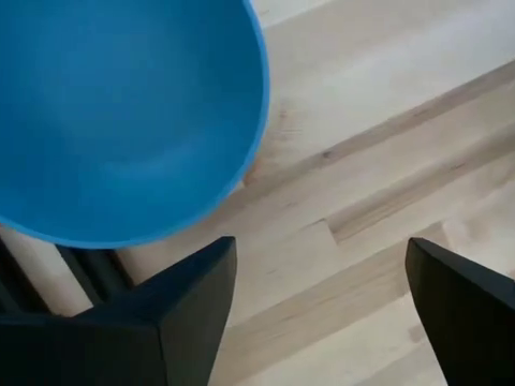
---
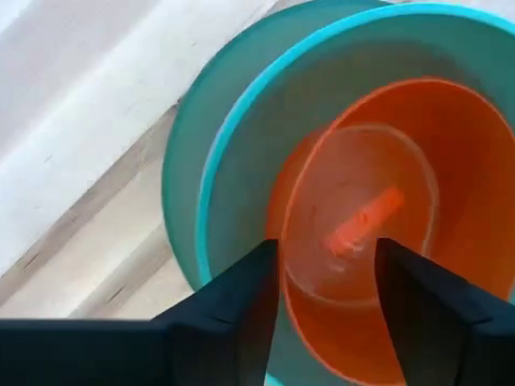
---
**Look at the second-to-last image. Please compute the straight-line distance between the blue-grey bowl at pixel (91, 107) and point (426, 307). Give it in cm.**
About 21.3 centimetres.

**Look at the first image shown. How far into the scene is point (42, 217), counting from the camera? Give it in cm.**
I'd say 17.9 centimetres.

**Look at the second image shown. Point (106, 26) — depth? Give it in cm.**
20.0 centimetres, roughly.

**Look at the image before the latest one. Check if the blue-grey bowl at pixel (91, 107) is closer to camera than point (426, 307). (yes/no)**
No.

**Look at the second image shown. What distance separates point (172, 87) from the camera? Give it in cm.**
Approximately 20.7 centimetres.

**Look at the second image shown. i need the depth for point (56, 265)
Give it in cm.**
It's about 21.9 centimetres away.

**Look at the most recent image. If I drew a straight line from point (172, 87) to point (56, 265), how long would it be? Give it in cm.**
Close to 12.8 centimetres.

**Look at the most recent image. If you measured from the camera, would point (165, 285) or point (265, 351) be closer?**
point (265, 351)

